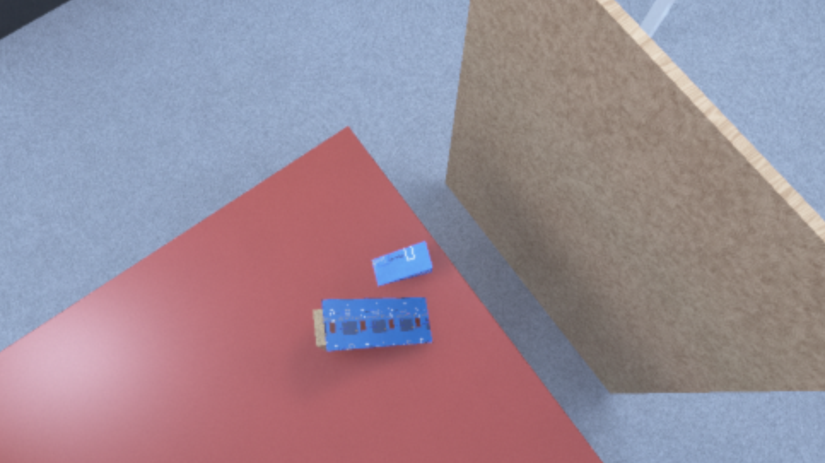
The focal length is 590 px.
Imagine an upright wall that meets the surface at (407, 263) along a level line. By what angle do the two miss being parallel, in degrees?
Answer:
approximately 69 deg
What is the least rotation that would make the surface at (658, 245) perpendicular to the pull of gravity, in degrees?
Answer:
approximately 90 deg
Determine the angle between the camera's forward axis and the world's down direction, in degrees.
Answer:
approximately 16 deg
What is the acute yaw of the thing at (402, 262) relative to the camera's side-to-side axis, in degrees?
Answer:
approximately 15 deg
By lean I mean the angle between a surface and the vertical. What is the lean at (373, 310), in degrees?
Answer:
approximately 53 deg
